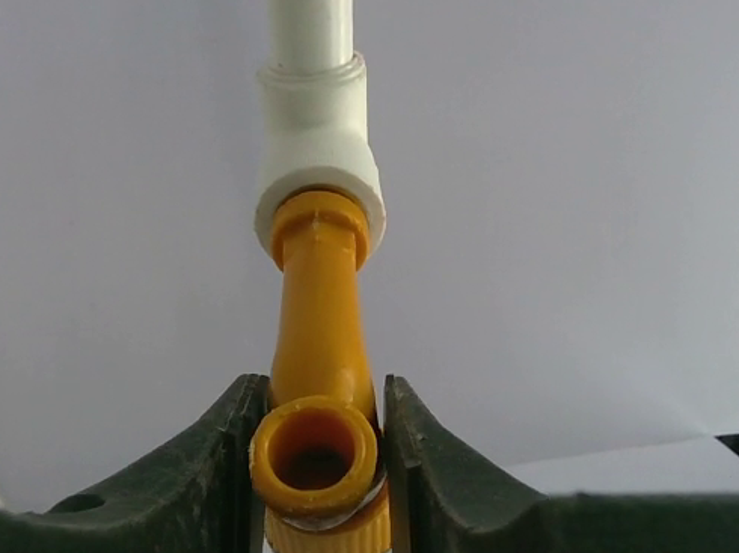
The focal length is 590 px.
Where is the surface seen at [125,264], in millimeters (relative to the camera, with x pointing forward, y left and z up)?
(587, 245, 12)

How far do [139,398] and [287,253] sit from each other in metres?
0.58

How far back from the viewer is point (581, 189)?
61.8cm

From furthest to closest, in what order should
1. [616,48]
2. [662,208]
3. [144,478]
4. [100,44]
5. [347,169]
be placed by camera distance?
1. [662,208]
2. [616,48]
3. [100,44]
4. [347,169]
5. [144,478]

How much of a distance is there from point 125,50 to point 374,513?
0.51 meters

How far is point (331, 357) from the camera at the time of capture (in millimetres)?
120

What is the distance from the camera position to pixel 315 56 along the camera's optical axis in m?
0.16

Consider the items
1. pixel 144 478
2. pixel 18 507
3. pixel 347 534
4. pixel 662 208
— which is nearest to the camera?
pixel 144 478

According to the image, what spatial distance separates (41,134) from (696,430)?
0.84m

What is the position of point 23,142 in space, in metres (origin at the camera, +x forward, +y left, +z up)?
(0.524, 0.311, 0.121)

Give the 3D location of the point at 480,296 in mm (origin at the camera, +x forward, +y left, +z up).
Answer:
(656, -122, -22)

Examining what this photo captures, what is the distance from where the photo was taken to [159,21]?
1.655ft

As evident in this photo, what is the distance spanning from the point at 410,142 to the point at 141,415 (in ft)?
1.40

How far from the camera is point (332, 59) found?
0.546 ft

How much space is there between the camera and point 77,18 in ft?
1.62

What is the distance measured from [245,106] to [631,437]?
632 millimetres

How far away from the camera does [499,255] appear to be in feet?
2.09

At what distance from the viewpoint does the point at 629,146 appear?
60.5 cm

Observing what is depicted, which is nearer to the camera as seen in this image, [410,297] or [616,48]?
[616,48]

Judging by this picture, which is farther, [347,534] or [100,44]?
[100,44]

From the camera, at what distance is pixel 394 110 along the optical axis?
1.841 ft

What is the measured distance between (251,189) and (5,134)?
0.22 meters

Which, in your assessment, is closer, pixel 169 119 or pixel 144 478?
pixel 144 478
